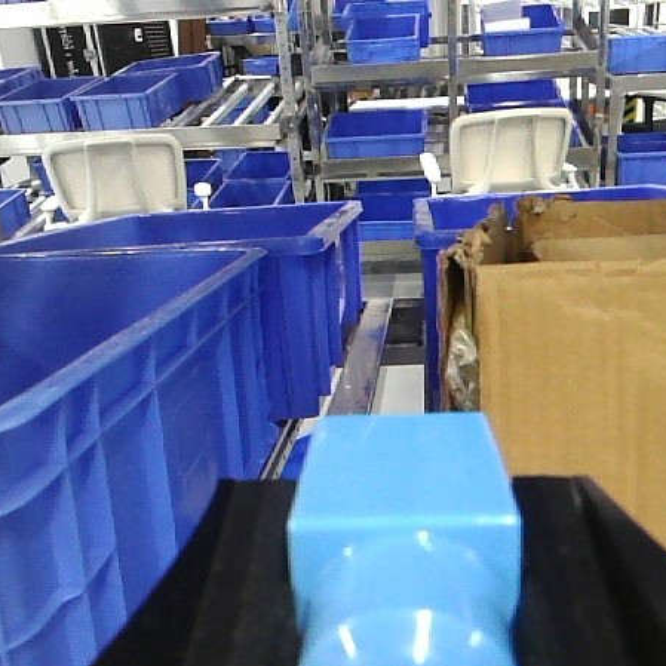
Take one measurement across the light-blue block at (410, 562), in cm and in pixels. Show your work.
Real size ~ 2.8 cm
Endpoints: (290, 564), (520, 562)
Size in the image = sqrt((520 - 290)**2 + (564 - 562)**2) = 230 px
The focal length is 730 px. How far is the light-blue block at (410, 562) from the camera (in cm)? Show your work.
Distance from the camera = focal length * real size / size in the image = 730 * 2.8 / 230 = 8.9 cm
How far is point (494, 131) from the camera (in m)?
2.29
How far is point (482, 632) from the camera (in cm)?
8.0
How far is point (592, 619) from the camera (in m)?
0.08
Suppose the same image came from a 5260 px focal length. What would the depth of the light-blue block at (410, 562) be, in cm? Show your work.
Distance from the camera = focal length * real size / size in the image = 5260 * 2.8 / 230 = 64.0 cm
